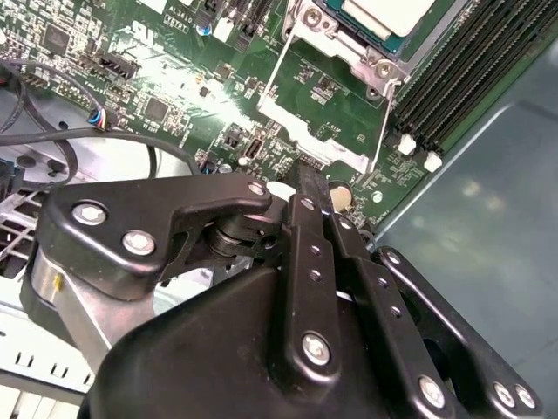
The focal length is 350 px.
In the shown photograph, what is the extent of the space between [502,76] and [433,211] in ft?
0.268

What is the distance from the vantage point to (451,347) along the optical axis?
0.097 metres

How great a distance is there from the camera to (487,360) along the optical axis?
9.0 centimetres

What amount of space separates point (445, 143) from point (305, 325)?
0.181 metres

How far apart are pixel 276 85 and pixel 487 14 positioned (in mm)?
111

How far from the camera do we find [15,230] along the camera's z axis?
0.189m

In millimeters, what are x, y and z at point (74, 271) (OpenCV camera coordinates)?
(-40, 13, 68)

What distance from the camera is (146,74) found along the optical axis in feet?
0.616

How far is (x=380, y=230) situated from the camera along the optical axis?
0.786 feet

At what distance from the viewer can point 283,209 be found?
0.126m

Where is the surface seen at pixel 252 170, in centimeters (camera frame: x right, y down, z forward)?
(-1.6, -2.3, 22.0)

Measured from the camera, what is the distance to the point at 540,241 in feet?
0.465

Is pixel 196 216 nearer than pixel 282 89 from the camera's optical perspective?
Yes

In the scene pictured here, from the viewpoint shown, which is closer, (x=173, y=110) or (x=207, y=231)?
(x=207, y=231)

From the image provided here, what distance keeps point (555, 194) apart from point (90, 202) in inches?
6.81

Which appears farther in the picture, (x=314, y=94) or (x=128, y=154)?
(x=128, y=154)

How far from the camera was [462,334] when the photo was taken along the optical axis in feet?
0.316

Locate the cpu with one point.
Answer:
(384, 13)
